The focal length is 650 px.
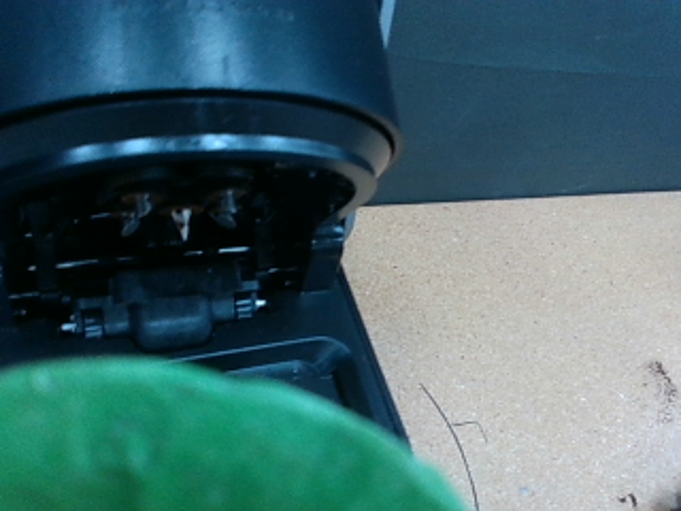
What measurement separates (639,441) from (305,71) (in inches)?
20.77

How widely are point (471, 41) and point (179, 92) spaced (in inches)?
16.50

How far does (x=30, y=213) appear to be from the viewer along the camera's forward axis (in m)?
0.175

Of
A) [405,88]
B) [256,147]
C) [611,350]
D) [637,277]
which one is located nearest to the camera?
[256,147]

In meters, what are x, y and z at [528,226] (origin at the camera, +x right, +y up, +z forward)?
(0.185, 0.029, 0.679)

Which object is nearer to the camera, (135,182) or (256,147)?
(256,147)

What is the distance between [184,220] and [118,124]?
4.7 centimetres

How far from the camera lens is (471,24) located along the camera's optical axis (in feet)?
1.554

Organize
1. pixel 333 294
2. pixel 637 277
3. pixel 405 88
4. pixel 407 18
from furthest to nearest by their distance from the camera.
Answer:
pixel 637 277 > pixel 405 88 > pixel 407 18 > pixel 333 294

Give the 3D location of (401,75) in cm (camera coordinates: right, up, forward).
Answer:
(3.8, 13.7, 49.8)

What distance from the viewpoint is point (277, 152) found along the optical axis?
118 mm

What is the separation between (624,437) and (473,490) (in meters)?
0.151

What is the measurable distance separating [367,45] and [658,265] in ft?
2.117

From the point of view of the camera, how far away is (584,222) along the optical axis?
70.5cm

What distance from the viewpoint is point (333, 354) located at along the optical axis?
206mm

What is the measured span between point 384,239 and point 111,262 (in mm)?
440

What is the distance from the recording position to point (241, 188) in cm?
15.0

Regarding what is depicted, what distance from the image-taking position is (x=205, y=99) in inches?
4.27

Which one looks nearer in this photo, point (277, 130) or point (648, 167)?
point (277, 130)

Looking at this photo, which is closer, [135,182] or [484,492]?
[135,182]

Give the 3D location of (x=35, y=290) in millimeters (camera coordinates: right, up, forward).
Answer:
(-88, -10, 184)

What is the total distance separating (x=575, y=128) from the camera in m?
0.615

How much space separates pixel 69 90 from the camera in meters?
0.105
